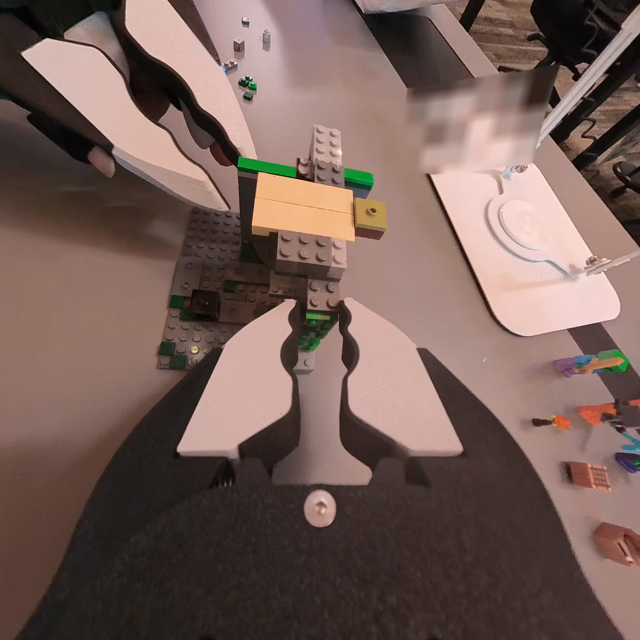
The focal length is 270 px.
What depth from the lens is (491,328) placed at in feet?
0.777

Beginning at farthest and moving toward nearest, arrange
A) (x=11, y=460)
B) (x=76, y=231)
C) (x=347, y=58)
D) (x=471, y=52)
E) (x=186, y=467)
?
(x=471, y=52) > (x=347, y=58) > (x=76, y=231) > (x=11, y=460) > (x=186, y=467)

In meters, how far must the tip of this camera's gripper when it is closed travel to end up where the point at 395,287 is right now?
0.110

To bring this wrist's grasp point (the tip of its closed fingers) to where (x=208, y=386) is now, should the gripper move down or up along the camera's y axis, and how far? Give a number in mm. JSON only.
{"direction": "down", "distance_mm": 28}

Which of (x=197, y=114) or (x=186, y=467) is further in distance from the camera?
(x=197, y=114)

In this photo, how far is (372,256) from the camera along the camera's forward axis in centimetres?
23.7

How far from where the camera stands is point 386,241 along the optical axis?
247 millimetres

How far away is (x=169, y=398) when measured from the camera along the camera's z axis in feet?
0.249

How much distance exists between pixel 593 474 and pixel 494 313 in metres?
0.131

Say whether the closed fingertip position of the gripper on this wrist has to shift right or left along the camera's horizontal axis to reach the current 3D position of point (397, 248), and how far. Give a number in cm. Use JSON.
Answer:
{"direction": "right", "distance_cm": 7.1}

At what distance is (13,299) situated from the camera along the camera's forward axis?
16.5 cm

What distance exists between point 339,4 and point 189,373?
0.564 m

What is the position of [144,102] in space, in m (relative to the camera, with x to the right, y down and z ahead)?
(-0.108, -0.134, 0.165)

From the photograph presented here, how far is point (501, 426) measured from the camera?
6.9 cm

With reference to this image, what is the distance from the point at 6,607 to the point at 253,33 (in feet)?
1.674

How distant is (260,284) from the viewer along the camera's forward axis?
199 mm

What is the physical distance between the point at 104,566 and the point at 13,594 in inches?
5.99

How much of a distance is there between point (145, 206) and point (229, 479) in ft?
0.723

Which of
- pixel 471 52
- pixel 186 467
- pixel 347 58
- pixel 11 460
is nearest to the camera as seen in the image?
pixel 186 467

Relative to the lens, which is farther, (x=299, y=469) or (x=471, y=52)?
(x=471, y=52)

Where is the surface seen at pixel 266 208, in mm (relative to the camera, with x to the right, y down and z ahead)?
(-24, -51, 123)

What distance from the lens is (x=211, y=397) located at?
7.6 centimetres

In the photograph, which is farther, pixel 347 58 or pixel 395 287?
pixel 347 58

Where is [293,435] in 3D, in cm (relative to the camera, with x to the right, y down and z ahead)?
(-0.8, 3.3, 7.7)

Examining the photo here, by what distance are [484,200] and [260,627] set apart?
36.0 cm

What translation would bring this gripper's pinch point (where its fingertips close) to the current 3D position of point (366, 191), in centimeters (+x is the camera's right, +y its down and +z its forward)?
(2.8, -6.9, 1.9)

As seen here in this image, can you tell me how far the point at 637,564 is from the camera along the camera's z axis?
171 mm
